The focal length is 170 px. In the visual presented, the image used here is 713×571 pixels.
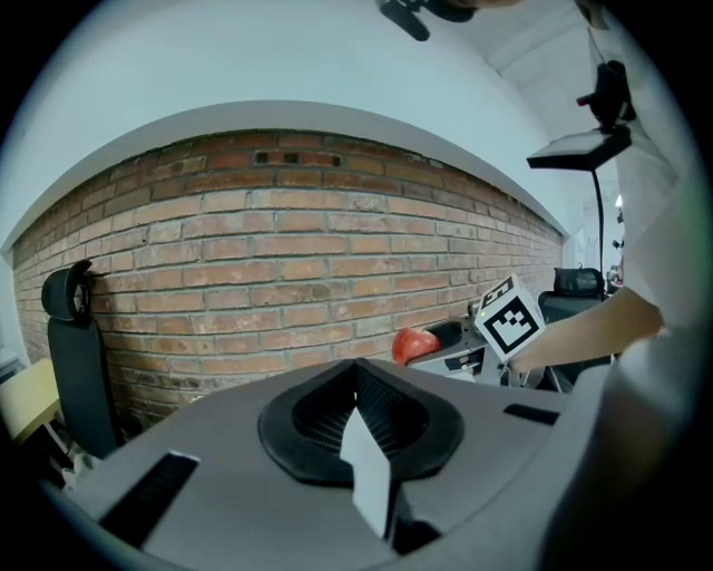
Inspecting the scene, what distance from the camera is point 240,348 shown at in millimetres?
358

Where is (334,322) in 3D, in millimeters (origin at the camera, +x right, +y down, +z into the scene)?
(-56, 105, 435)

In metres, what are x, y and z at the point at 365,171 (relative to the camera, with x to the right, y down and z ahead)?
(0.028, -0.316, 0.423)

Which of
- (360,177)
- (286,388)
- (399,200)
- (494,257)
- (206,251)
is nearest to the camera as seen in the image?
(286,388)

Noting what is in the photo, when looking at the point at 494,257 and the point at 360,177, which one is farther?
the point at 494,257

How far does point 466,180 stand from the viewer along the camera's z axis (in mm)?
560

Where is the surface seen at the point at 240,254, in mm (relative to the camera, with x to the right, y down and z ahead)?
(-271, -66, 346)

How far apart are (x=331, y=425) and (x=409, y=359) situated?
0.184 metres

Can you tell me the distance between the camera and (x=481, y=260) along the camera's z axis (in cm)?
62.1

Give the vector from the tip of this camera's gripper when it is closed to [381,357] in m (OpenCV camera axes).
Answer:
(0.071, 0.176, 0.380)

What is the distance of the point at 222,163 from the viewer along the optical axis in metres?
0.300

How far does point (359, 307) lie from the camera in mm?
453

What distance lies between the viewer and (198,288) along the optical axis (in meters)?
0.317

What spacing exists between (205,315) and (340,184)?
1.561 ft

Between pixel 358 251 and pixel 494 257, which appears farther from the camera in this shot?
pixel 494 257

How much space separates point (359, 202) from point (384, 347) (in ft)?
1.402

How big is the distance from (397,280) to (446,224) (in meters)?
0.284

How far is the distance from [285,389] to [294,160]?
0.483m

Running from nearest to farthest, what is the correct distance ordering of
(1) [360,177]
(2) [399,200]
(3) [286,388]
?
(3) [286,388]
(1) [360,177]
(2) [399,200]

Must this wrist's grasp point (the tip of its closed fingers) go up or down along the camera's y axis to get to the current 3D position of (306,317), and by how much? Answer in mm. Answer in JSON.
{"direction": "down", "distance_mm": 33}

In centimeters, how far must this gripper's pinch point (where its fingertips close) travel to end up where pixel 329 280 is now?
32.6

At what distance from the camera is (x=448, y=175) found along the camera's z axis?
0.524m

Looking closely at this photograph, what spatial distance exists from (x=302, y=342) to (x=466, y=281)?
24.39 inches

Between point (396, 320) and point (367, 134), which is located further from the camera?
point (396, 320)

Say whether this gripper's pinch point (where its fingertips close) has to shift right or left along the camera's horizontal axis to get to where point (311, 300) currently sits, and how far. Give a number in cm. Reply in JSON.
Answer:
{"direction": "left", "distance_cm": 11.9}

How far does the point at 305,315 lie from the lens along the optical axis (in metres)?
0.408

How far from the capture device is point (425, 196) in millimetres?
496
